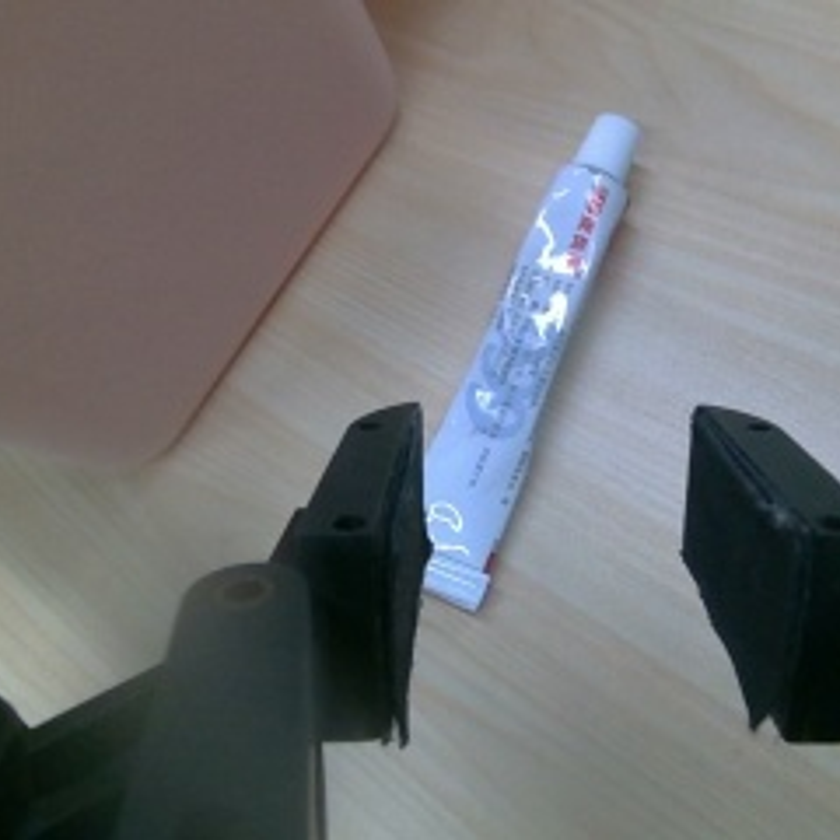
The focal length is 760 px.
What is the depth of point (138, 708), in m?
0.06
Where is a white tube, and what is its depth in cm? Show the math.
Position in the image: (526, 348)
Edges: (431, 594), (602, 112)
Apparent size = √((602 − 431)² + (594 − 112)²) = 511 px
True size ≈ 13.0 cm
Distance from the camera = focal length × true size ÷ apparent size = 760 × 13.0 ÷ 511 = 19.3 cm
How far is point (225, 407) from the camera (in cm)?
21.9
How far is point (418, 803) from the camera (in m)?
0.18
